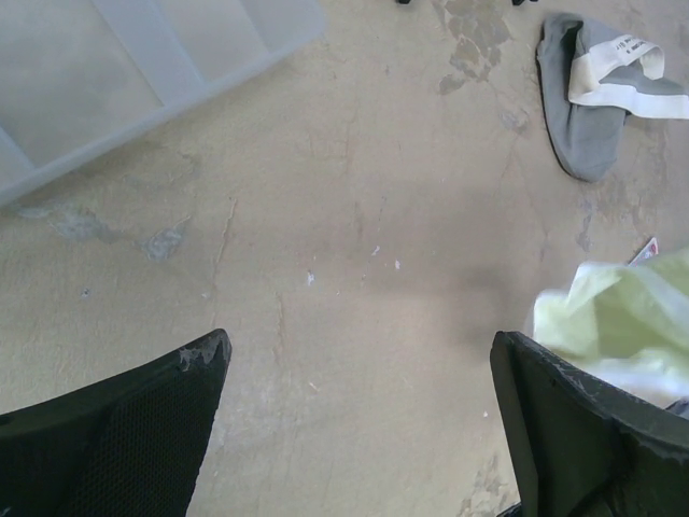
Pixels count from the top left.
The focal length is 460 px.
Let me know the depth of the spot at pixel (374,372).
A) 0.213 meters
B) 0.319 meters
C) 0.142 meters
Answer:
B
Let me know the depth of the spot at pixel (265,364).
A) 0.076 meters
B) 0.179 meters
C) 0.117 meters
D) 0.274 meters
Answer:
D
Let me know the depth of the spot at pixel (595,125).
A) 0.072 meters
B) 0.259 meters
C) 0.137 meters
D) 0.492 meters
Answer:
D
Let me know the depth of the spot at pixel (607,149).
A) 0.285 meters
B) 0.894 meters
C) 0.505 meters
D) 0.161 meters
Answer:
C
